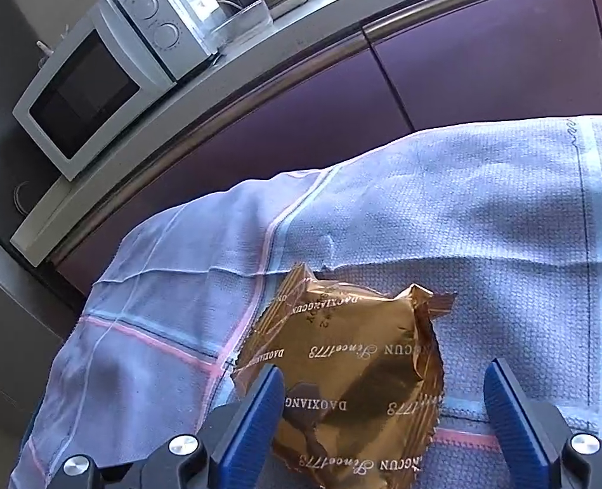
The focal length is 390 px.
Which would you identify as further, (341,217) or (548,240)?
(341,217)

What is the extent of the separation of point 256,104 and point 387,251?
0.402 m

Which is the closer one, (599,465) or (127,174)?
(599,465)

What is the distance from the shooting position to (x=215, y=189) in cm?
58.6

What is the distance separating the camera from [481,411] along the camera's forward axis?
0.102 metres

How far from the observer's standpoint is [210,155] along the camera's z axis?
0.551 m

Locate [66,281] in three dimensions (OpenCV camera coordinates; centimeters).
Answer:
(-52.1, 6.8, 74.1)

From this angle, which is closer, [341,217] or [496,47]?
[341,217]

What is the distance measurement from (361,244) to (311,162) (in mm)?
395

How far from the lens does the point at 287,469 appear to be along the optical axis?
0.130 m

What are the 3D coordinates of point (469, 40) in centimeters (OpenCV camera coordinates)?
(20.6, -27.5, 42.6)

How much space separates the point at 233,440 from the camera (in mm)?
82

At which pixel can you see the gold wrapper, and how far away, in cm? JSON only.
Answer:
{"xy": [354, 405], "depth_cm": 11.0}

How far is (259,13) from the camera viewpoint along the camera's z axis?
2.135ft

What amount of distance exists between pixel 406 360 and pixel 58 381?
1.181ft

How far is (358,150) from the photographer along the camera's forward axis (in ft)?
1.768

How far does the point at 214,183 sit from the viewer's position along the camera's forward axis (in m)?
0.580

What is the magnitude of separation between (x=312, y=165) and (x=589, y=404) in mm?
505
